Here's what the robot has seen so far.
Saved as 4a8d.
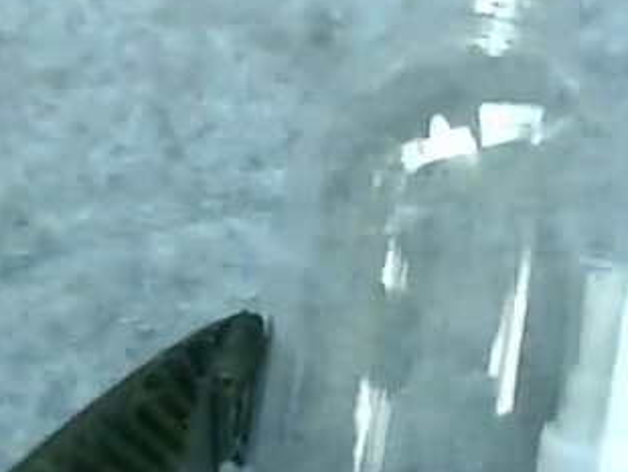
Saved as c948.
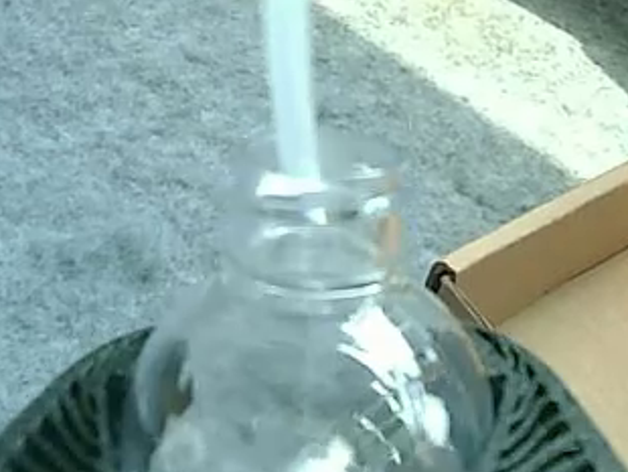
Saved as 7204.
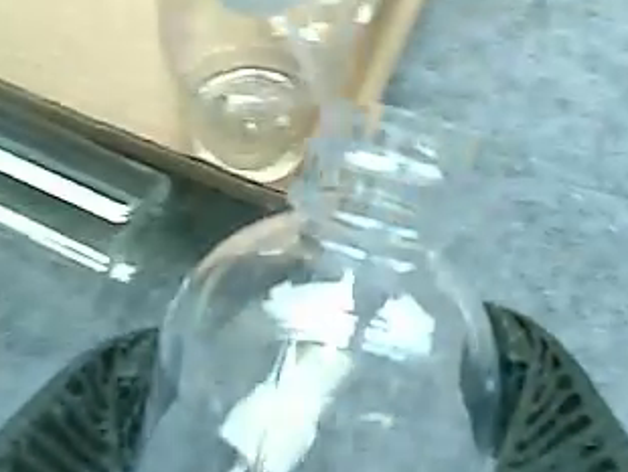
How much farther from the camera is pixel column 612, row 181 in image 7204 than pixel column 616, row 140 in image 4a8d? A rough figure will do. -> 6 inches.
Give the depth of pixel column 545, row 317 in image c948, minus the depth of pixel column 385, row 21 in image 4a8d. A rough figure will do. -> 5 inches.
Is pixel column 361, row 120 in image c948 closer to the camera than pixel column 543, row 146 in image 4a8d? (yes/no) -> No.
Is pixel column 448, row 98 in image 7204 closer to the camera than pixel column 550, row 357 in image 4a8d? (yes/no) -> No.
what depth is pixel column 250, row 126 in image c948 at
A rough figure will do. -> ~12 inches.
